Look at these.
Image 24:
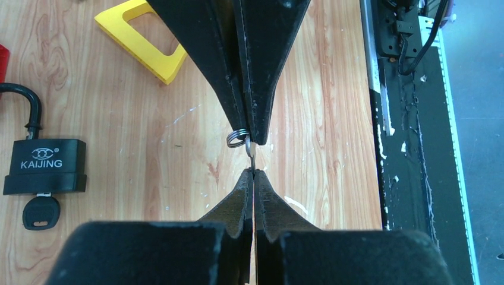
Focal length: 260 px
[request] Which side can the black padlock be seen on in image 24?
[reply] Left
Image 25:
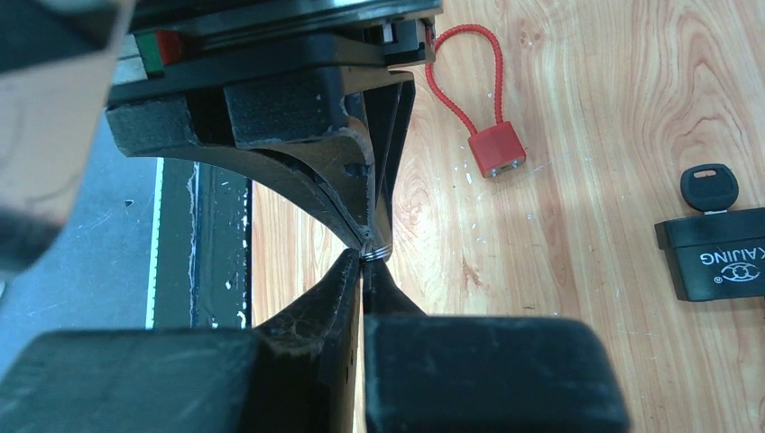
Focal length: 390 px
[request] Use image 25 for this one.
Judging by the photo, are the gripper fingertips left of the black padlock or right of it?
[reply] Left
